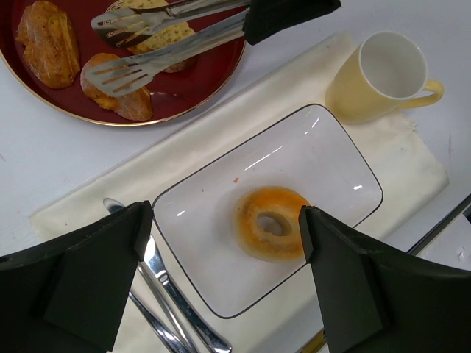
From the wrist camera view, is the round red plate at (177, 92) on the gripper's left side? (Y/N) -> Y.
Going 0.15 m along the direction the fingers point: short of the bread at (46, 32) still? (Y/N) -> Y.
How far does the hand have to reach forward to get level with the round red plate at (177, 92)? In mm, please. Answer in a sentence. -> The gripper's remaining advance to be level with the round red plate at (177, 92) is 233 mm.
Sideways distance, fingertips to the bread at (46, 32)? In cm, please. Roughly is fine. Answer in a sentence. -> Laterally, the bread at (46, 32) lies away from the gripper tips by 21 cm to the left.
